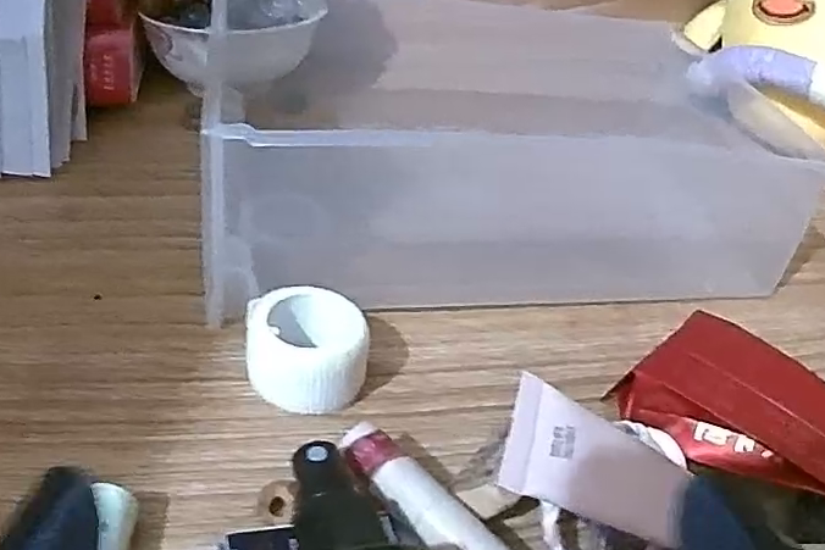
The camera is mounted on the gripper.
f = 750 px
> The white tape roll less wide than 8.1 cm?
Options: Yes | No
Yes
> Given the white tape roll and the yellow chick plush, return the one closer to the camera.
Options: the yellow chick plush | the white tape roll
the white tape roll
